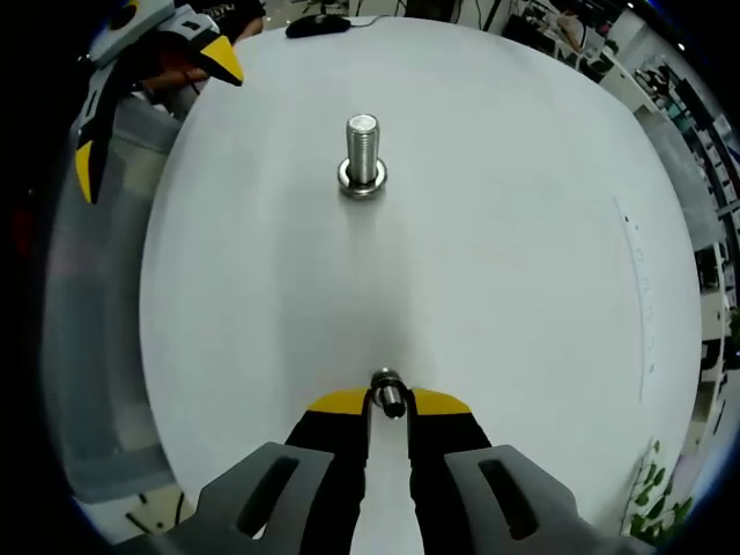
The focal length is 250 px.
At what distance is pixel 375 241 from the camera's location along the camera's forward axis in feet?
0.554

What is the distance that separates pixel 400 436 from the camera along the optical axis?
5.66 inches

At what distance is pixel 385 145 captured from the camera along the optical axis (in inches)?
7.31

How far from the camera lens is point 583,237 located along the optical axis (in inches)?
7.16

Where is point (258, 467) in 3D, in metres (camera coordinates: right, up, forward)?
(-0.032, -0.048, 0.045)

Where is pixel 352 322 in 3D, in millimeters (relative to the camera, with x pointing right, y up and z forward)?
(-18, -25, 158)

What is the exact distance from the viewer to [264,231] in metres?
0.167

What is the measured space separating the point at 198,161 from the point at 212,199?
2.58 inches

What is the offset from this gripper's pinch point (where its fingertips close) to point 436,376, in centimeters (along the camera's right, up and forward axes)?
(3.4, -0.1, 2.8)

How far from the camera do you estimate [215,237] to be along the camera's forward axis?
0.539ft

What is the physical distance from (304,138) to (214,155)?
0.098 metres

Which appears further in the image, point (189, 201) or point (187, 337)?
point (189, 201)

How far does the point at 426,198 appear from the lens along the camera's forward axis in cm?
17.7

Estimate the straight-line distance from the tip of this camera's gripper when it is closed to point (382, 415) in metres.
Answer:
0.034

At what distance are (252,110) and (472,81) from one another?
0.872ft

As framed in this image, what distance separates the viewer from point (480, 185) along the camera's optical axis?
0.183 metres

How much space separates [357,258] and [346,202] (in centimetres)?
4.4

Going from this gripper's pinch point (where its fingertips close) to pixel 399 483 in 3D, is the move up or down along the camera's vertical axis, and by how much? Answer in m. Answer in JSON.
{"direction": "down", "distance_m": 0.086}

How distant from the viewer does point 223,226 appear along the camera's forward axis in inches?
6.55

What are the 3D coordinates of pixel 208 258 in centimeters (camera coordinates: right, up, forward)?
(-13.5, 1.9, 16.1)

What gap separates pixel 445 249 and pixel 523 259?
0.068 metres

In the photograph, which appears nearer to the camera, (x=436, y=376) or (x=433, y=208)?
(x=436, y=376)

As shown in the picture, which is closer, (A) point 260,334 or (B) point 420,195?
(A) point 260,334

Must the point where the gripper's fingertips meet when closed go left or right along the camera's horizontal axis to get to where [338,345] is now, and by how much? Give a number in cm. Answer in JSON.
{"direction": "left", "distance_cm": 3.1}

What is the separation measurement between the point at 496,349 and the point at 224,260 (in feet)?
0.697
